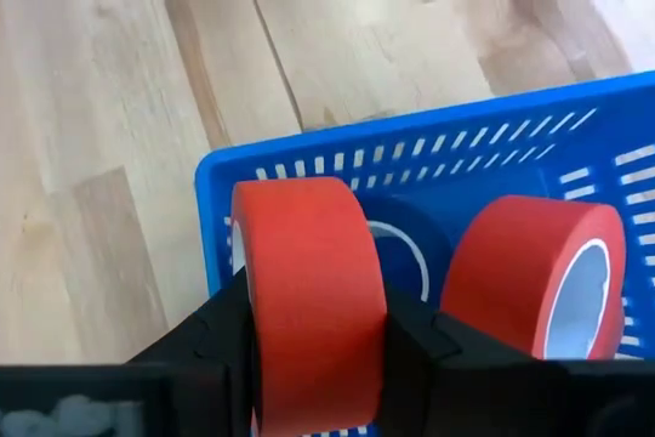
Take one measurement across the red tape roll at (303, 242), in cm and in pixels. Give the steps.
Physical size ≈ 2.5 cm
Edge pixels: (253, 311), (383, 292)
Size in the image = √((383 − 253)² + (311 − 292)²) = 131 px
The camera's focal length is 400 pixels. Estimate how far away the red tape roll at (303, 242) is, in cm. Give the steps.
Depth = focal length × physical size ÷ size in the image = 400 × 2.5 ÷ 131 = 7.6 cm
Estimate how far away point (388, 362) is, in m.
0.078
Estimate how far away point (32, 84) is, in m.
0.209
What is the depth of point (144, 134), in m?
0.197
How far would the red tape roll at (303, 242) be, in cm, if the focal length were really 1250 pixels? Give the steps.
Depth = focal length × physical size ÷ size in the image = 1250 × 2.5 ÷ 131 = 23.9 cm
